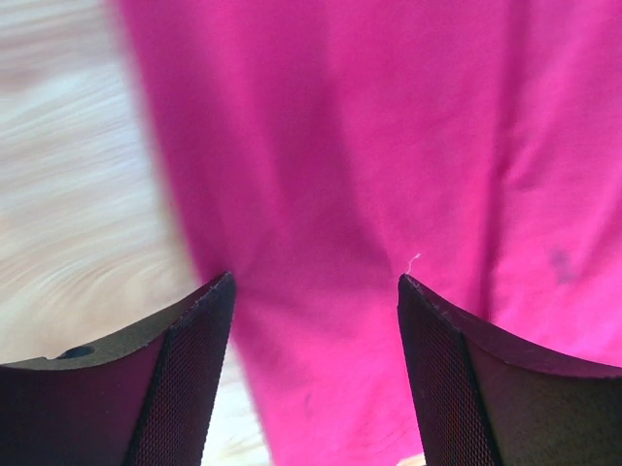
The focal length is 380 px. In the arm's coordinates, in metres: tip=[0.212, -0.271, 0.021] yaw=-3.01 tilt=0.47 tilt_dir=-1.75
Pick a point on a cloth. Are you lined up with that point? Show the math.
Cloth: at (351, 143)
Going straight down, the gripper lands at: (310, 273)
Offset right in the picture ≈ 0.015 m
Offset up in the picture ≈ 0.053 m
Picture right, in the arm's axes = (cos(yaw), sin(yaw)) = (cos(-3.01), sin(-3.01)) = (-0.991, -0.131)
Picture up, in the arm's axes = (-sin(yaw), cos(yaw)) = (0.131, -0.991)
Move = offset right × picture right + offset up × picture up = 0.015 × (-0.991, -0.131) + 0.053 × (0.131, -0.991) = (-0.008, -0.054) m
Goal = tip + move = (0.212, -0.271) + (-0.008, -0.054) = (0.204, -0.325) m
Distance to move = √((-0.008)² + (-0.054)²) = 0.055 m
Lined up (within 0.02 m)? 0.055 ≥ 0.02, so no
